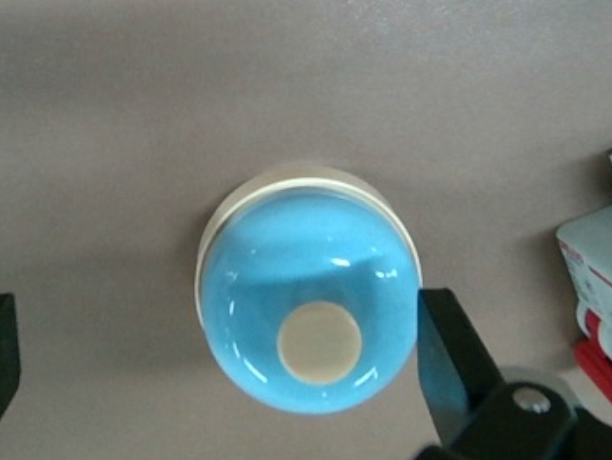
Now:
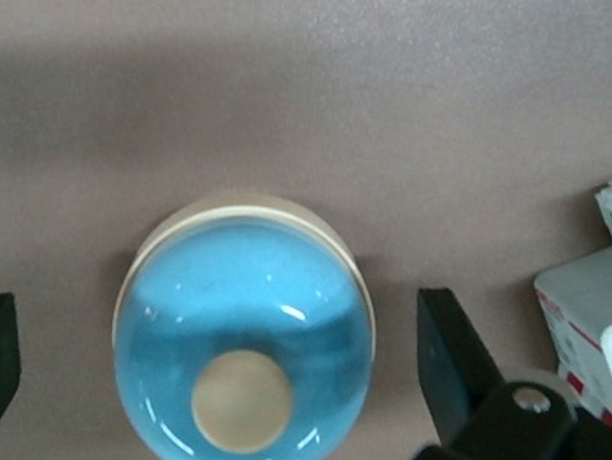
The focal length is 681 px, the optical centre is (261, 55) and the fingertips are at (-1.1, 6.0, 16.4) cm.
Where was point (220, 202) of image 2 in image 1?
[282, 175]
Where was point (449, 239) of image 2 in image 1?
[482, 199]
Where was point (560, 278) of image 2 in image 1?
[579, 229]
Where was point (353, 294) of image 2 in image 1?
[403, 249]
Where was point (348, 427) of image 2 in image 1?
[401, 363]
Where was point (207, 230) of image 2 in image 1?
[275, 200]
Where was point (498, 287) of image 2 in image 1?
[525, 238]
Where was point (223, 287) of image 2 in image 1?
[296, 249]
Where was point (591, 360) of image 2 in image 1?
[608, 298]
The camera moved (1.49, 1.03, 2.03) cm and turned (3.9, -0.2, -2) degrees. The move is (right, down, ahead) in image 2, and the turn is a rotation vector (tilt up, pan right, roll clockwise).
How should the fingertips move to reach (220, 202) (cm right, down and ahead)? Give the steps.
In image 1: (282, 175)
Lens distortion: small
Without the rotation = (282, 175) rotated by (-3.9, 0.2, 2) degrees = (280, 224)
Parallax in x = 280 - 220 = 60 px
Pixels from centre = 280 - 261 = 19 px
Depth = (focal length * move right - pixels from centre * move ahead) / parallax = (681 * 1.49 - 19 * 2.03) / 60 = (1014.69 - 38.57) / 60 = 976.12 / 60 = 16.3 cm
Right of the camera = (x - centre x) * depth / focal length = (220 - 261) * 16.3 / 681 = -1.0 cm
Down from the camera = (y - centre y) * depth / focal length = (202 - 55) * 16.3 / 681 = 3.5 cm
Offset = (right, down, depth) - fingertips = (-1.0, 3.5, 16.3) - (-1.1, 6.0, 16.4) = (0.1, -2.5, -0.1) cm
Between the fingers? no
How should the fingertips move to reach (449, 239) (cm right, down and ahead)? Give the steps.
In image 1: (482, 199)
Lens distortion: small
Without the rotation = (482, 199) rotated by (-3.9, 0.2, 2) degrees = (482, 256)
Parallax in x = 482 - 449 = 33 px
Pixels from centre = 482 - 261 = 221 px
Depth = (focal length * move right - pixels from centre * move ahead) / parallax = (681 * 1.49 - 221 * 2.03) / 33 = (1014.69 - 448.63) / 33 = 566.06 / 33 = 17.2 cm
Right of the camera = (x - centre x) * depth / focal length = (449 - 261) * 17.2 / 681 = 4.7 cm
Down from the camera = (y - centre y) * depth / focal length = (239 - 55) * 17.2 / 681 = 4.6 cm
Offset = (right, down, depth) - fingertips = (4.7, 4.6, 17.2) - (-1.1, 6.0, 16.4) = (5.8, -1.4, 0.8) cm
Between the fingers? no
